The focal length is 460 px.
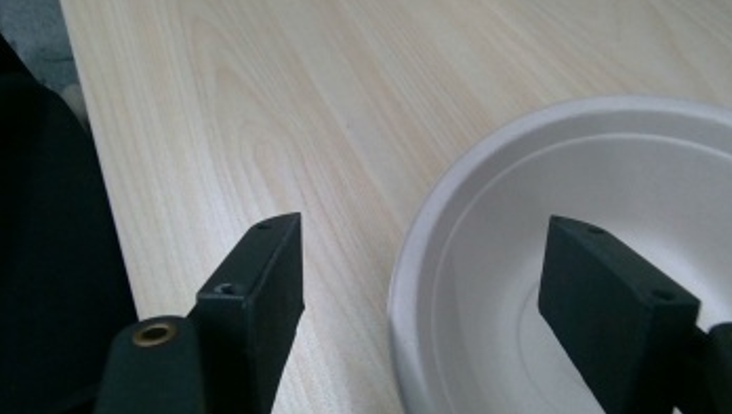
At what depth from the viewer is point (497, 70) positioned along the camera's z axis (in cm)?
20.0

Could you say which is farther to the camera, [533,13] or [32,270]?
[32,270]

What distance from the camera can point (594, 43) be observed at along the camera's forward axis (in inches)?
7.81

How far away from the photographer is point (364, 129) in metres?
0.198

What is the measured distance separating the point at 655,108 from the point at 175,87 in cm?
20.3

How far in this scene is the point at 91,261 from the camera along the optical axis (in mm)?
249

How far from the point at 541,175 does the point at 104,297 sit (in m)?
0.219

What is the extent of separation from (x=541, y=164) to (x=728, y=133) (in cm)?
5.1

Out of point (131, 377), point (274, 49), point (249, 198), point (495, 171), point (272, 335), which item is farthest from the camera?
point (274, 49)

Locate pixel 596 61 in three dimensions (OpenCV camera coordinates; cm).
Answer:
(9.9, -6.2, 19.4)

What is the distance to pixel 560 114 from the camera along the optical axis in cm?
13.6

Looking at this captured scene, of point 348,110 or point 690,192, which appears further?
point 348,110

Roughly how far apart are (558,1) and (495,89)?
0.195 feet

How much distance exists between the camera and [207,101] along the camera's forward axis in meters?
0.218

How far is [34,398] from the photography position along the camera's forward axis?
0.209 m

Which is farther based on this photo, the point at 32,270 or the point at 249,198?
the point at 32,270

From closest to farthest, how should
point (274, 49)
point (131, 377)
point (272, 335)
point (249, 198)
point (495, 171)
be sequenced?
point (131, 377)
point (272, 335)
point (495, 171)
point (249, 198)
point (274, 49)

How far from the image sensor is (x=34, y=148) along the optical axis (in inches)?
11.26

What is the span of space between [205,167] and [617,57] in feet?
0.606

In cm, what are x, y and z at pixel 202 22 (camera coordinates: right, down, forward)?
(-8.6, -9.8, 24.3)

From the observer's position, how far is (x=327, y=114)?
0.670ft

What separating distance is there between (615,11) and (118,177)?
0.236 metres

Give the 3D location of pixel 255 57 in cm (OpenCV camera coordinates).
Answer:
(-5.4, -7.3, 22.6)
